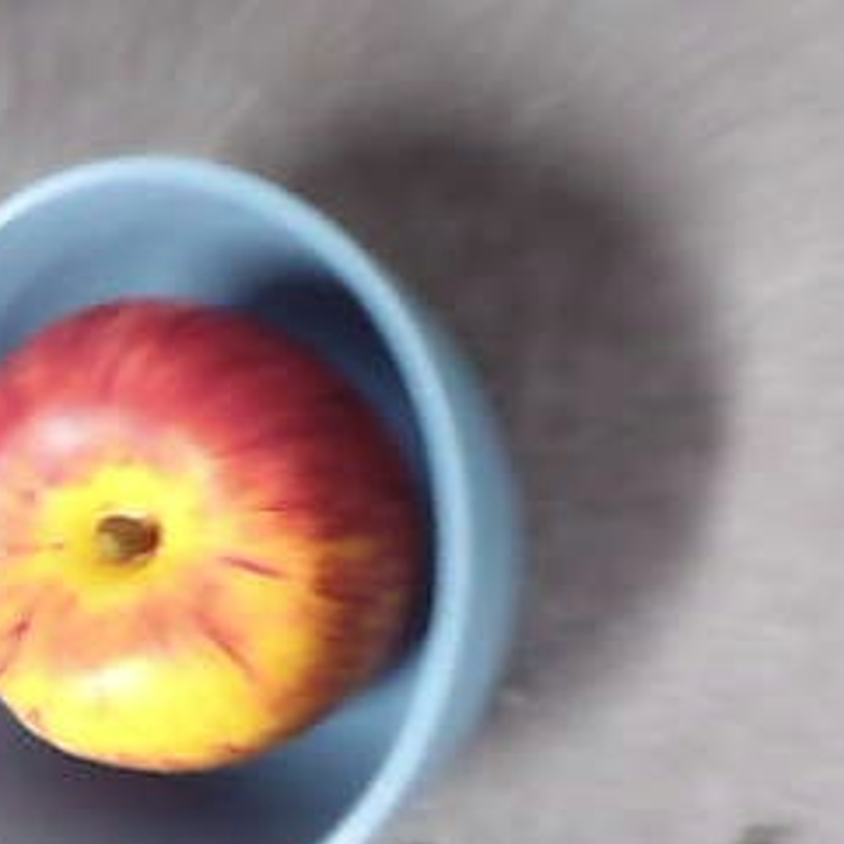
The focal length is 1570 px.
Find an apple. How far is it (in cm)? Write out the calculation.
Position in the image: (173, 513)
Opposite edges: (32, 341), (307, 725)
Span in pixels = √((307 − 32)² + (725 − 341)²) = 472 px
Physical span ≈ 7.3 cm
Depth = focal length × physical span / span in pixels = 1570 × 7.3 / 472 = 24.3 cm
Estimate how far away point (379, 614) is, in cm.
24.9
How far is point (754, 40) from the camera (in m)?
0.262
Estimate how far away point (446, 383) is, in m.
0.232
